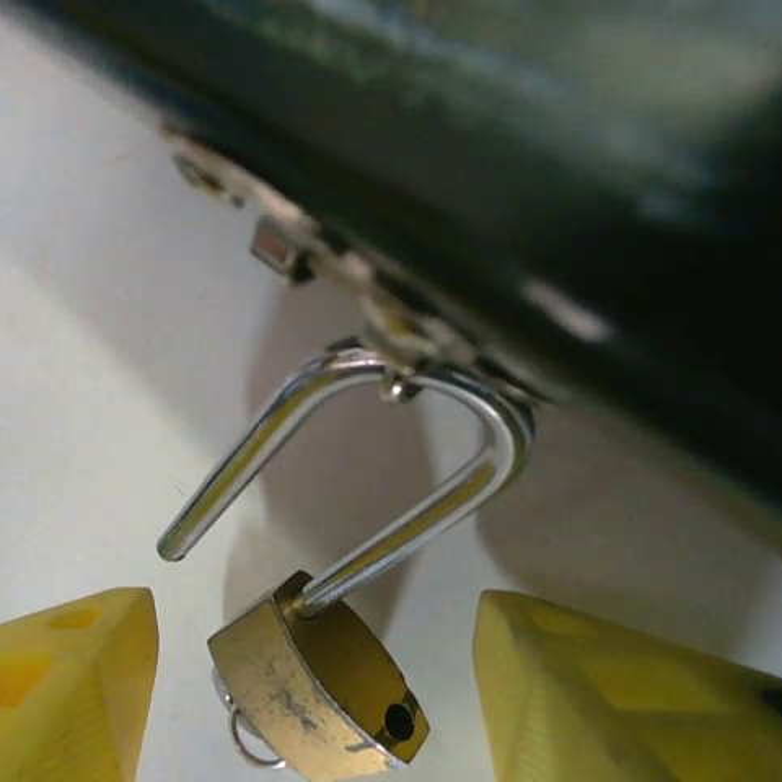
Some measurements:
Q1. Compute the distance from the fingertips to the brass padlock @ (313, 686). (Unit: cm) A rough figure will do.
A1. 1 cm

